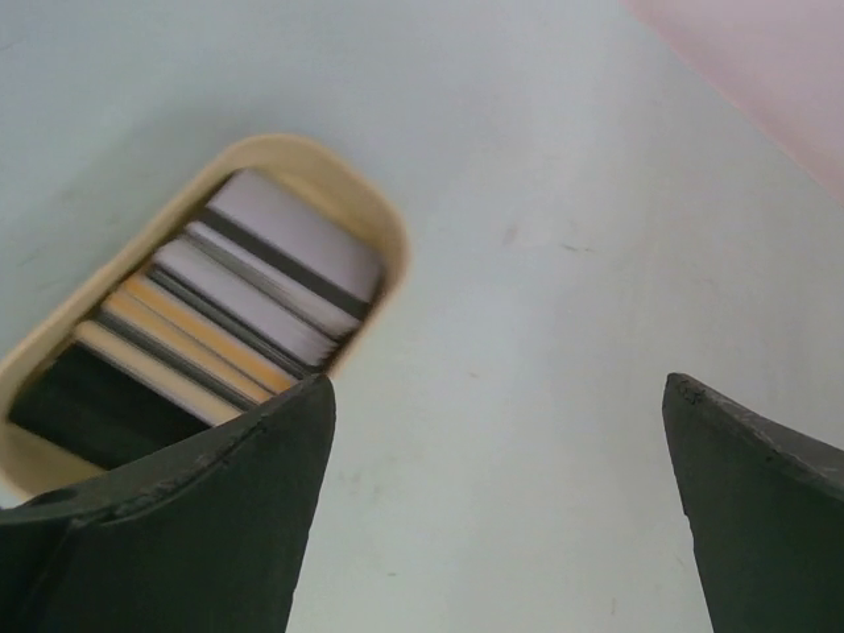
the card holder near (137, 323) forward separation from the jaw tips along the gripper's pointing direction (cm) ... 7.2
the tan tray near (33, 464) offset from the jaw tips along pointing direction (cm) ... 1.3
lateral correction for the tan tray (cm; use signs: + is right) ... -17.9
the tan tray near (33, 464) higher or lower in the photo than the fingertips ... lower
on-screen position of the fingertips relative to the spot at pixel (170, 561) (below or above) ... above
